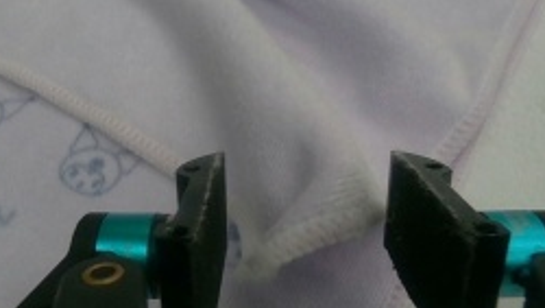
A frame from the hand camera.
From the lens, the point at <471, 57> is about 175 millimeters away.
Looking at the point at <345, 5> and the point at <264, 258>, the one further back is the point at <345, 5>.
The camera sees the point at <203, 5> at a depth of 167 millimeters.
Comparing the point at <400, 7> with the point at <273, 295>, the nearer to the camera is the point at <273, 295>.
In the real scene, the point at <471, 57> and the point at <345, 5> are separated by 50 millimeters, point to point.
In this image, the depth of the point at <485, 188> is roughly 146 millimeters.
